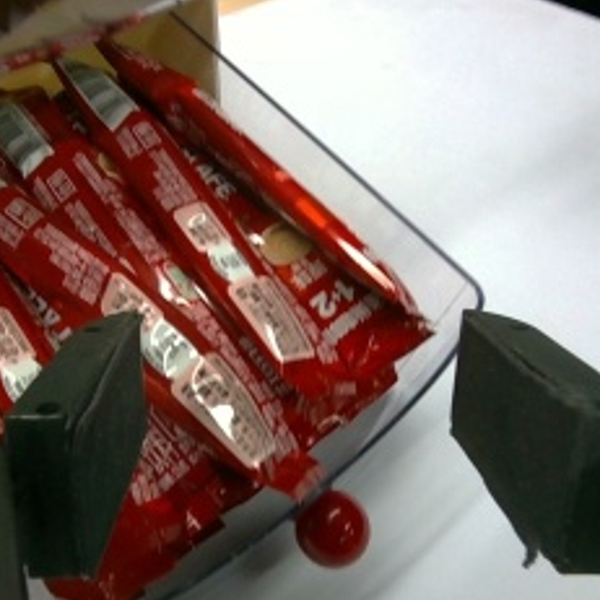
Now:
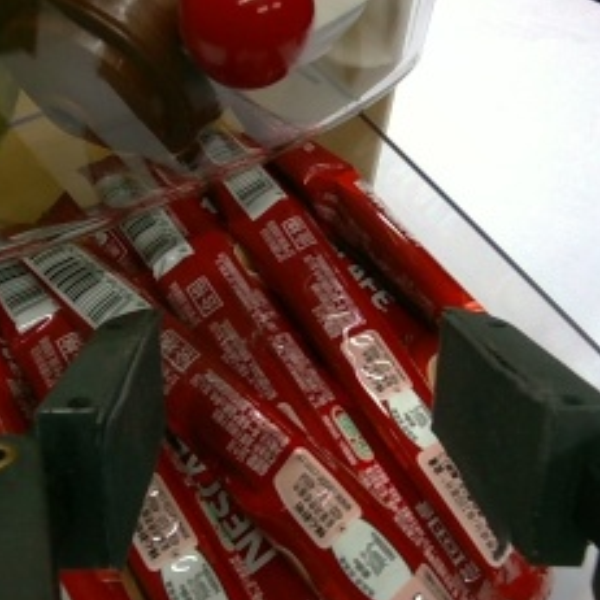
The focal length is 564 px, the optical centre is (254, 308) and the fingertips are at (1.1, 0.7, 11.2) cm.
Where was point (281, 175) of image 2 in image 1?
[134, 91]
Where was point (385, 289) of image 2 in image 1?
[228, 182]
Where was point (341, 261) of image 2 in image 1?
[191, 163]
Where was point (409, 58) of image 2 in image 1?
out of view
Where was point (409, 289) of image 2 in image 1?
[247, 181]
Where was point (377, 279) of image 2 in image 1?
[221, 173]
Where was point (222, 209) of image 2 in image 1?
[88, 126]
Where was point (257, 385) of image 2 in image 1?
[99, 245]
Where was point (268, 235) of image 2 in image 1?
[122, 139]
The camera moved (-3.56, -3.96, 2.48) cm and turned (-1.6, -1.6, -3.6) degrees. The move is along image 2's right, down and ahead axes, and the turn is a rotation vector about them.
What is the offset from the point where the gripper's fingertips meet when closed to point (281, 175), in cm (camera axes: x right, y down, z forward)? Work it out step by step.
Same point in image 1: (134, 91)
Lens distortion: small
Corrected for the turn = (134, 91) rotated by (1.6, 1.6, 3.6) degrees = (163, 67)
Disparity in x = 163 - 281 = -118 px
Pixels from centre = 163 - 254 = -91 px
Depth = (focal length × move right - pixels from centre × move ahead) / disparity = (564 × (-3.56) - (-91) × 2.48) / (-118) = (-2007.84 - (-225.68)) / (-118) = -1782.16 / (-118) = 15.1 cm
Right of the camera = (x - centre x) × depth / focal length = (281 - 254) × 15.1 / 564 = 0.7 cm
Down from the camera = (y - centre y) × depth / focal length = (175 - 308) × 15.1 / 564 = -3.6 cm
From the fingertips = (right, down, depth) - fingertips = (0.7, -3.6, 15.1) - (1.1, 0.7, 11.2) = (-0.4, -4.3, 3.9) cm
Between the fingers? no
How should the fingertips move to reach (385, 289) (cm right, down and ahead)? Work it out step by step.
Same point in image 1: (228, 182)
Lens distortion: small
Corrected for the turn = (228, 182) rotated by (1.6, 1.6, 3.6) degrees = (252, 165)
Disparity in x = 252 - 385 = -133 px
Pixels from centre = 252 - 254 = -2 px
Depth = (focal length × move right - pixels from centre × move ahead) / disparity = (564 × (-3.56) - (-2) × 2.48) / (-133) = (-2007.84 - (-4.96)) / (-133) = -2002.88 / (-133) = 15.1 cm
Right of the camera = (x - centre x) × depth / focal length = (385 - 254) × 15.1 / 564 = 3.5 cm
Down from the camera = (y - centre y) × depth / focal length = (289 - 308) × 15.1 / 564 = -0.5 cm
From the fingertips = (right, down, depth) - fingertips = (3.5, -0.5, 15.1) - (1.1, 0.7, 11.2) = (2.4, -1.2, 3.9) cm
Between the fingers? no
